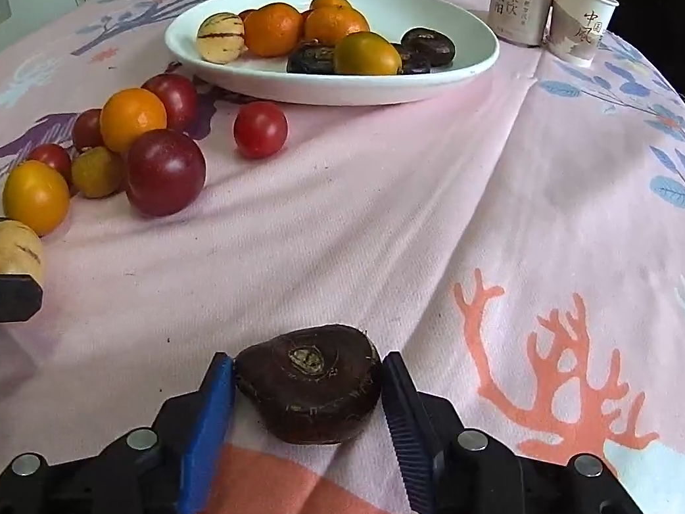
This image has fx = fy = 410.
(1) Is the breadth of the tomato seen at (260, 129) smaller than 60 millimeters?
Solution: yes
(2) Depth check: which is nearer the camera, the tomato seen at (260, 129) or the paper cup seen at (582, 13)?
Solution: the tomato
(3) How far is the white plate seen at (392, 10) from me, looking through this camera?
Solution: approx. 33.3 centimeters
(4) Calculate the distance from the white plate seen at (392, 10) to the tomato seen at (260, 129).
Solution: approx. 24.8 centimeters
